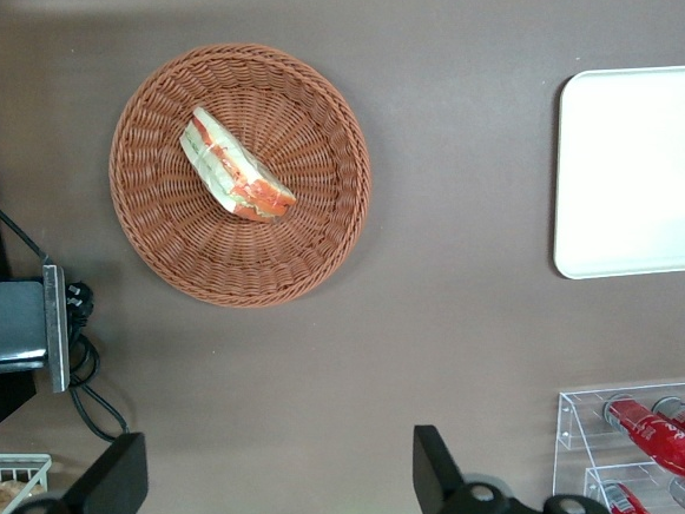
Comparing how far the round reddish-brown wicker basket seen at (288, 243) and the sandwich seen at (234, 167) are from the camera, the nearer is the sandwich.
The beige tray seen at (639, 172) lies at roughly 60cm from the camera.
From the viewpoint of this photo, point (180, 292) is 59cm away.
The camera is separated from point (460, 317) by 62cm.
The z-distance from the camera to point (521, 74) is 57cm.
